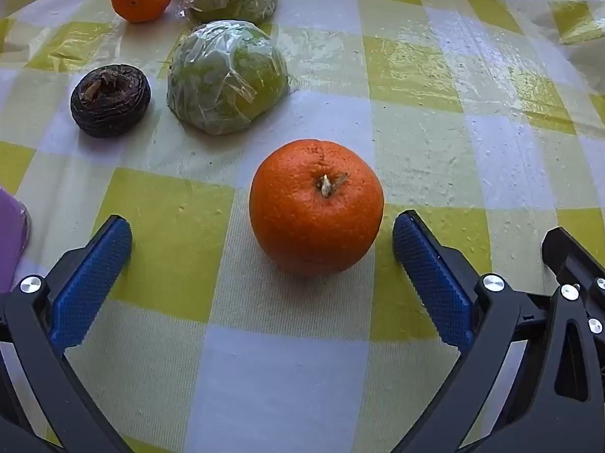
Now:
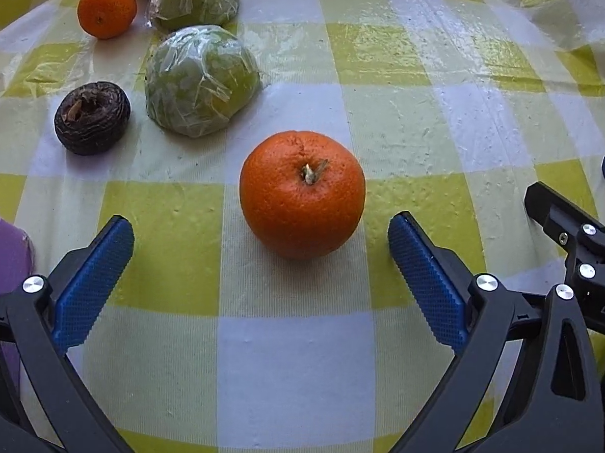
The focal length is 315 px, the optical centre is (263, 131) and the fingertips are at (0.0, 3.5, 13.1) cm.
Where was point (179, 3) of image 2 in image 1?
out of view
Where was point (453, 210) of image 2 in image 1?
[469, 246]
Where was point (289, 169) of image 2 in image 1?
[306, 177]
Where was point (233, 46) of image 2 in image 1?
[264, 45]
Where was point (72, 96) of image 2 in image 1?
[92, 75]
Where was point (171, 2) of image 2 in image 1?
out of view
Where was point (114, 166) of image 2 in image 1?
[125, 153]
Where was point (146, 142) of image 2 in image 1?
[161, 133]
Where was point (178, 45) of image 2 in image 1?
[207, 37]
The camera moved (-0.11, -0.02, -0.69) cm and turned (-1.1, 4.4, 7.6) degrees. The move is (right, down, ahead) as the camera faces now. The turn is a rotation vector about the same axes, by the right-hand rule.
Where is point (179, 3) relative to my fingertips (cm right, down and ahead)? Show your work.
Same point in image 1: out of view, so can't triangulate
Depth ≈ 17.7 cm
Right of the camera ≈ -5.2 cm
Down from the camera ≈ -7.8 cm
From the fingertips = (right, down, depth) - fingertips = (-5.2, -7.8, 17.7) - (0.0, 3.5, 13.1) = (-5.2, -11.3, 4.6) cm
Between the fingers? no
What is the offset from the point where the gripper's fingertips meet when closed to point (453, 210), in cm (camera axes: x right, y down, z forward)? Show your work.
Same point in image 1: (469, 246)
Lens distortion: too large to triangulate
Depth ≈ 12.9 cm
Right of the camera ≈ 9.3 cm
Down from the camera ≈ 3.9 cm
From the fingertips = (right, down, depth) - fingertips = (9.3, 3.9, 12.9) - (0.0, 3.5, 13.1) = (9.3, 0.4, -0.2) cm
Between the fingers? no
